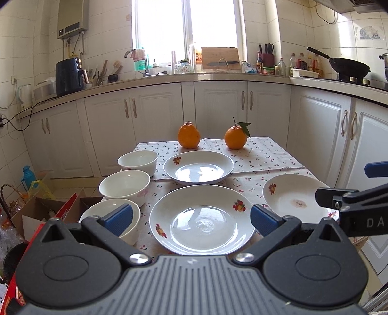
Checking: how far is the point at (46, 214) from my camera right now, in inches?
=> Depth: 31.2 inches.
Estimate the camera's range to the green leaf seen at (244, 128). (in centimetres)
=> Roughly 59.2 centimetres from the viewpoint.
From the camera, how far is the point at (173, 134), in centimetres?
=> Around 129.9 centimetres.
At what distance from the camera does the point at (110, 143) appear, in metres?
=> Somewhere near 1.296 metres.
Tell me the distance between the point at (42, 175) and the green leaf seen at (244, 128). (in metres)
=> Best guess: 1.816 metres.
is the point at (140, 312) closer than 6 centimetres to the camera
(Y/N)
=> Y
